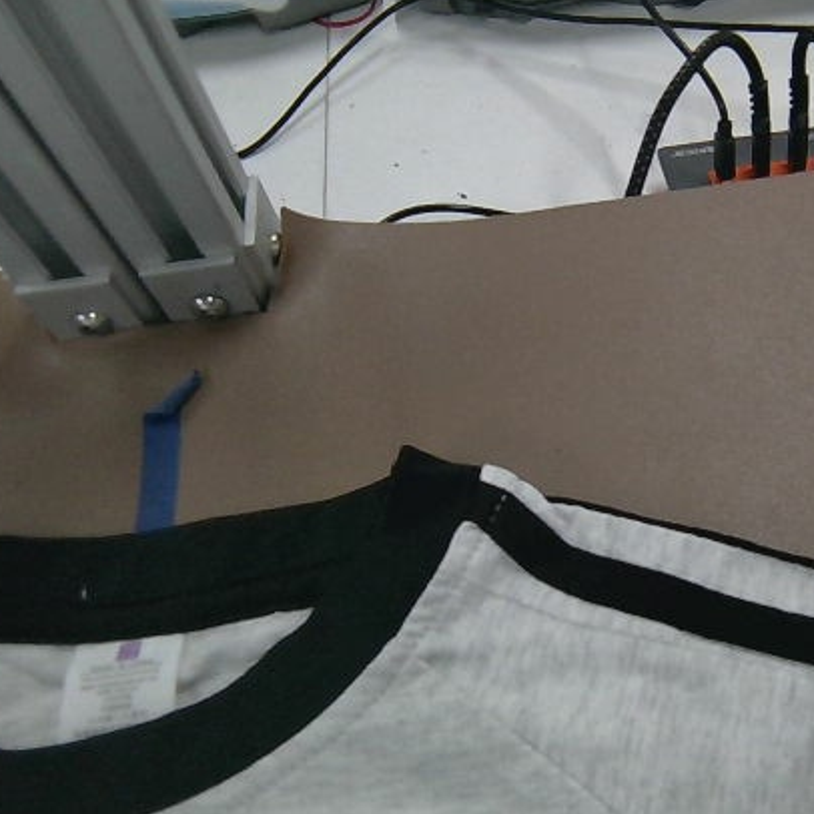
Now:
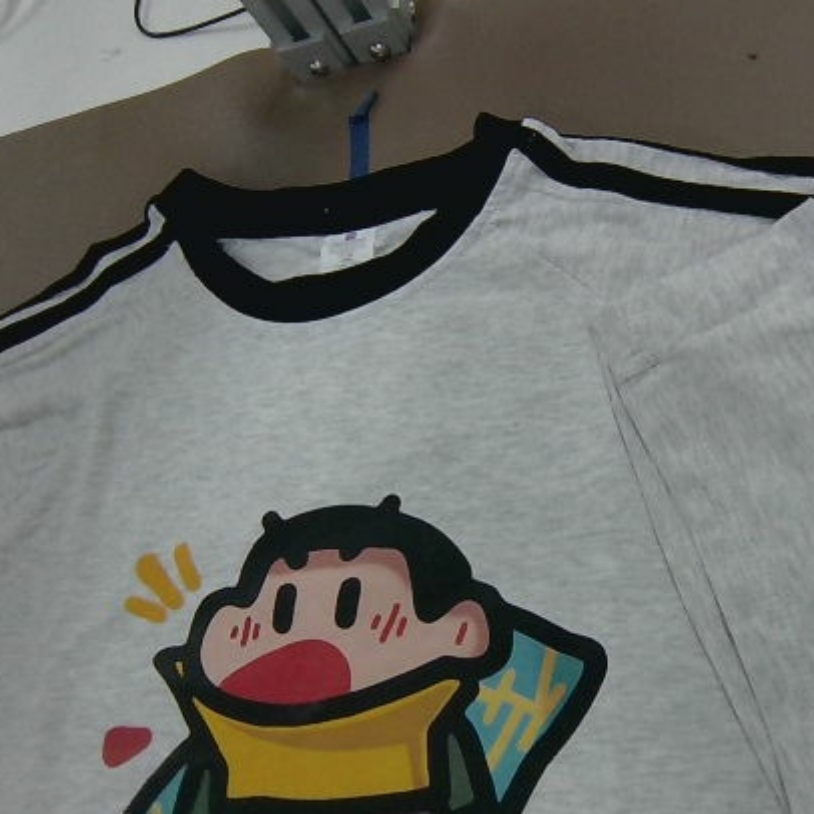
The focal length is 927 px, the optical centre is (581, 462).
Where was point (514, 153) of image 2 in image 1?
[466, 529]
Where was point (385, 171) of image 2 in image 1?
[209, 523]
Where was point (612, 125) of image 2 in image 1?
[631, 481]
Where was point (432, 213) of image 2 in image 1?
[299, 620]
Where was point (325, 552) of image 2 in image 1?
out of view
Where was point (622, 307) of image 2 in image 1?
out of view
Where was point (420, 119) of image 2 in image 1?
[279, 430]
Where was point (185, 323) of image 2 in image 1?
out of view
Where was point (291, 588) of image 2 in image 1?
out of view
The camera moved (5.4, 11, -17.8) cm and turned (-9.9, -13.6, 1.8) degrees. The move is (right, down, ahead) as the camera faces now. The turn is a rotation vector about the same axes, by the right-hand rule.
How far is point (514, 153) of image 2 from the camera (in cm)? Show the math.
Same point in image 1: (466, 529)
Lens distortion: small
Without the rotation = (466, 529) rotated by (9.9, 13.6, -1.8) degrees = (687, 368)
Shift in y = 368 − 153 = 215 px
Pixels from centre = 368 − 462 = -94 px
Depth = (focal length × move down − pixels from centre × move ahead) ÷ shift = (927 × 11 − (-94) × (-17.8)) ÷ 215 = (10197 − 1673.2) ÷ 215 = 8523.8 ÷ 215 = 39.6 cm
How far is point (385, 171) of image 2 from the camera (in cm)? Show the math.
Same point in image 1: (209, 523)
Lens distortion: small
Without the rotation = (209, 523) rotated by (9.9, 13.6, -1.8) degrees = (446, 370)
Shift in y = 370 − 171 = 199 px
Pixels from centre = 370 − 462 = -92 px
Depth = (focal length × move down − pixels from centre × move ahead) ÷ shift = (927 × 11 − (-92) × (-17.8)) ÷ 199 = (10197 − 1637.6) ÷ 199 = 8559.4 ÷ 199 = 43.0 cm
